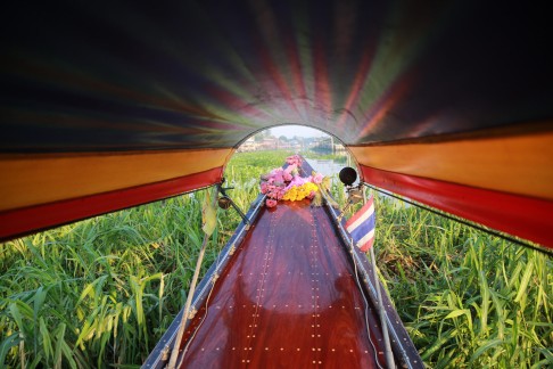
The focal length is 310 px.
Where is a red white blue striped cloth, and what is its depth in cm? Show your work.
Position in the image: (363, 226)
Endpoints: (360, 248), (371, 196)
Span in pixels = sqrt((371 - 360)**2 + (248 - 196)**2) = 53 px
Actual span ~ 30.0 cm
Distance = focal length * actual span / span in pixels = 310 * 30.0 / 53 = 175.5 cm
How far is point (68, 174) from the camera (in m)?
1.103
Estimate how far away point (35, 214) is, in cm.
104.6
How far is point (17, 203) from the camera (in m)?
1.006
